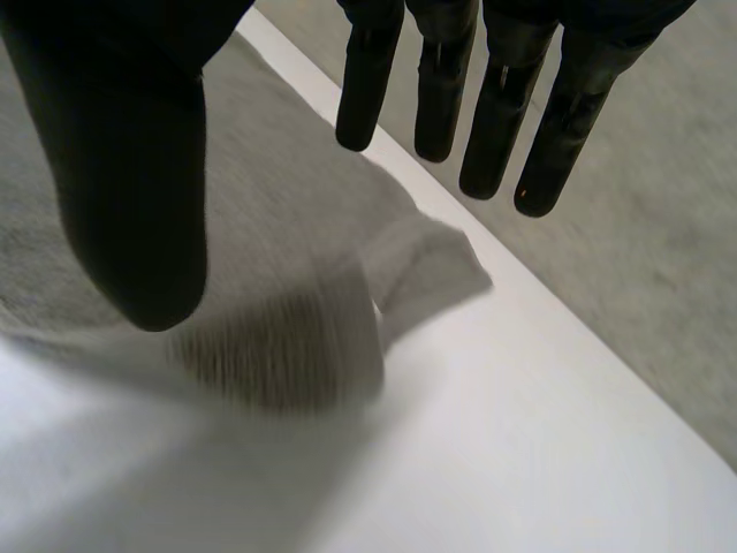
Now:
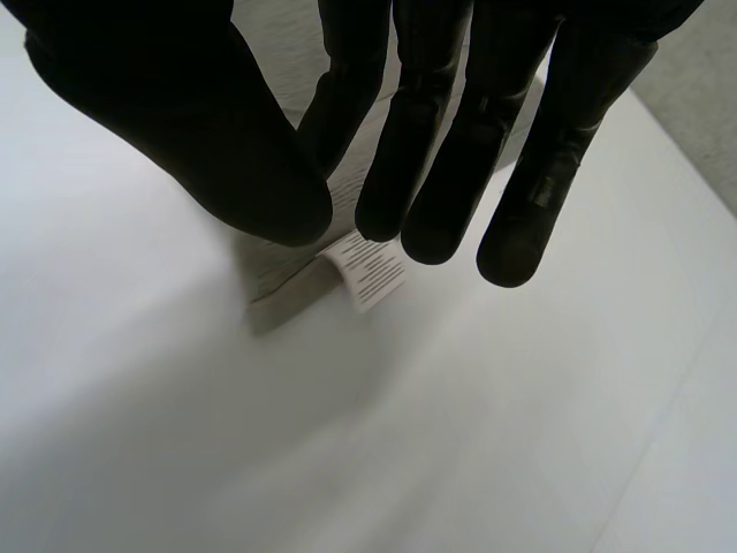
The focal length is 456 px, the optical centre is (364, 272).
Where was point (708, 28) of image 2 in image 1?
[569, 205]
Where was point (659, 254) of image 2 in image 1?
[587, 424]
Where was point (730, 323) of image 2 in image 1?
[674, 496]
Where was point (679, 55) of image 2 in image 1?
[551, 227]
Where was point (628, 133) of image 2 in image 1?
[524, 297]
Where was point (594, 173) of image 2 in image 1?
[504, 341]
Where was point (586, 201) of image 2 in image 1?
[504, 372]
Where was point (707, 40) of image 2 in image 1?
[571, 215]
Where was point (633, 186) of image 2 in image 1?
[543, 351]
